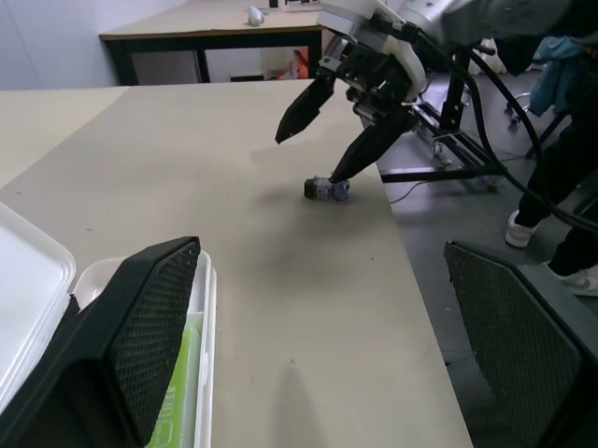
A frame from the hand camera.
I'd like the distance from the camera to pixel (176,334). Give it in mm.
Roughly 84mm.
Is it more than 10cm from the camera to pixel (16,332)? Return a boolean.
true
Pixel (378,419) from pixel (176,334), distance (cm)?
~13.8cm
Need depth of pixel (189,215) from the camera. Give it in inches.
Roughly 13.3in from the viewpoint.
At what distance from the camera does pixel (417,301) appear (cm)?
Somewhere near 24.4cm.
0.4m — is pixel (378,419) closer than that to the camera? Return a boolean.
true
